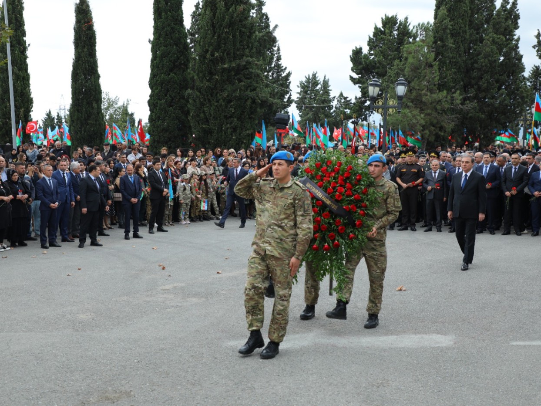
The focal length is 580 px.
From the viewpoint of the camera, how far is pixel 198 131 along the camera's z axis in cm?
3215

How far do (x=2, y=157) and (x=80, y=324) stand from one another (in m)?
7.59

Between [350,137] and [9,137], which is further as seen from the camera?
[350,137]

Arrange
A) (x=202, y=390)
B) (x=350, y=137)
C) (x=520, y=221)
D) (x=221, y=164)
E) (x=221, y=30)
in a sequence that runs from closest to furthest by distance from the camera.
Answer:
(x=202, y=390) < (x=520, y=221) < (x=221, y=164) < (x=221, y=30) < (x=350, y=137)

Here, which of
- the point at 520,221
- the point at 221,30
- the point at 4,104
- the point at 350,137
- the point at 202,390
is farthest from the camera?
the point at 350,137

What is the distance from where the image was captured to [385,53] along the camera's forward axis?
5349 centimetres

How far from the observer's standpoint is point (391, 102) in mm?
43986

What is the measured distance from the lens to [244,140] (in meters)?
32.1

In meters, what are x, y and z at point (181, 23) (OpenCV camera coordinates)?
(-5.22, -10.48, 34.08)

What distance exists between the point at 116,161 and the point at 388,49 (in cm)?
4000

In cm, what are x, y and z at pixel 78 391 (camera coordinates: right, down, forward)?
(-159, 156, 481)

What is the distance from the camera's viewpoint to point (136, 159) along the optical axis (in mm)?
17508

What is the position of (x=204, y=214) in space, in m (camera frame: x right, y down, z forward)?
(-2.18, 0.37, 19.20)

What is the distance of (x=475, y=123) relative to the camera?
154 feet

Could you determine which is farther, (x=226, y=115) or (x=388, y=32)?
(x=388, y=32)

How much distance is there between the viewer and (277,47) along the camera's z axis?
6185 cm

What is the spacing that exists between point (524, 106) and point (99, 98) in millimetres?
34405

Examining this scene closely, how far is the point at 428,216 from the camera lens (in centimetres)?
1648

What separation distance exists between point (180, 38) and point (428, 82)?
1659 centimetres

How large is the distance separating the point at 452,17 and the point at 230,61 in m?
23.8

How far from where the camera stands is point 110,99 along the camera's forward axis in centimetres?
6038

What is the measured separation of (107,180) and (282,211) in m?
11.4

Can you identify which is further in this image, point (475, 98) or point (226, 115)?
point (475, 98)
